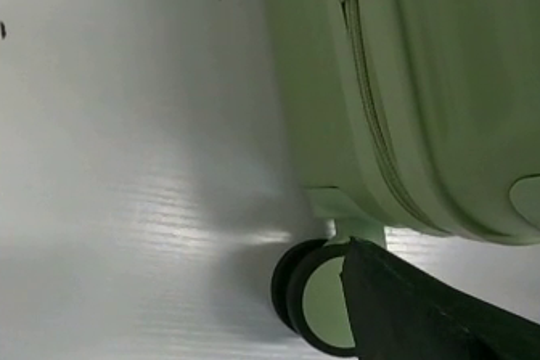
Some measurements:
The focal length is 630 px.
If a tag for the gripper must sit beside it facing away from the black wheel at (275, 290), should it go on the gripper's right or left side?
left
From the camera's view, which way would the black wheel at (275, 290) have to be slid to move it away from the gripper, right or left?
right
